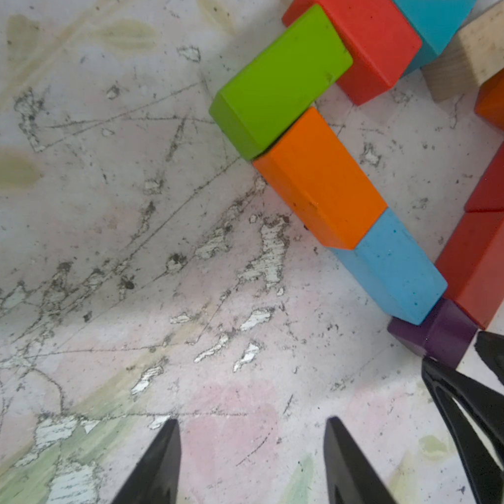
Q1. sideways offset the teal triangle vs gripper
Answer in cm.
A1. Right 8.8 cm

Q2. What is the separation between the fingertips and the purple cube? Answer in cm.
A2. 13.2 cm

Q3. What's the vertical misalignment between the gripper heading and the heart, seen in the wrist cam? Answer in cm.
A3. Up 0.5 cm

Q4. how much do we shift the wrist sideways to center the fingers on the heart
Answer in cm.
A4. Right 7.3 cm

Q5. Where does the teal triangle lie vertically with respect to the gripper's line of approach, according to the wrist camera? Answer in cm.
A5. Up 11.0 cm

Q6. Would the hand remain short of the teal triangle following a 20 cm forward move along its axis?
A6. No

Q7. What is the remaining forward travel for the fingers to reach the heart? Answer in cm.
A7. 8.6 cm

